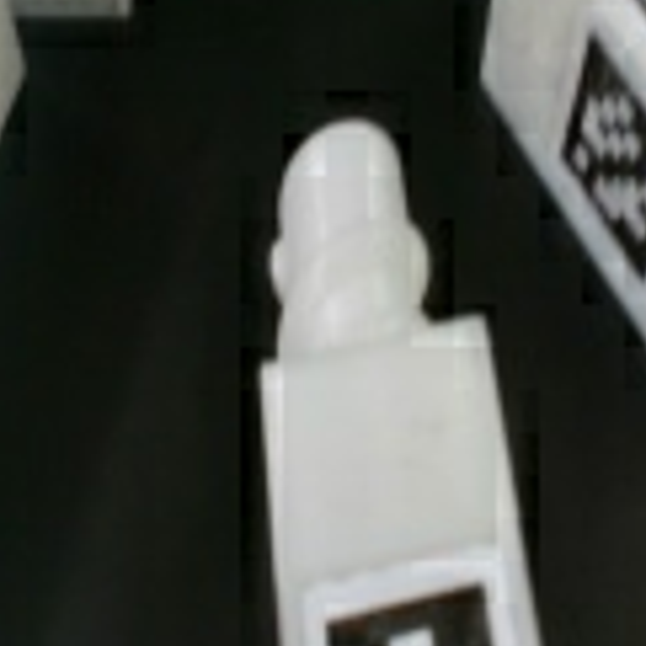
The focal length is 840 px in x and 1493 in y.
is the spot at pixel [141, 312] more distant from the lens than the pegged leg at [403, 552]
yes

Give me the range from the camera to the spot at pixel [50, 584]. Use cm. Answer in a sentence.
From the lens, the spot at pixel [50, 584] is about 13.3 centimeters away.

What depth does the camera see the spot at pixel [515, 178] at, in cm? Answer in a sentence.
The spot at pixel [515, 178] is at a depth of 15.8 centimeters.

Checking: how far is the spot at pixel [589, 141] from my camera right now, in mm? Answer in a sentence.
The camera is separated from the spot at pixel [589, 141] by 144 millimeters.

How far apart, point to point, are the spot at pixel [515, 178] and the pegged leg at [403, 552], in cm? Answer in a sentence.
The segment joining the spot at pixel [515, 178] and the pegged leg at [403, 552] has a length of 6.9 centimeters.

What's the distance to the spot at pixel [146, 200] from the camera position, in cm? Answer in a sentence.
From the lens, the spot at pixel [146, 200] is about 15.5 centimeters away.

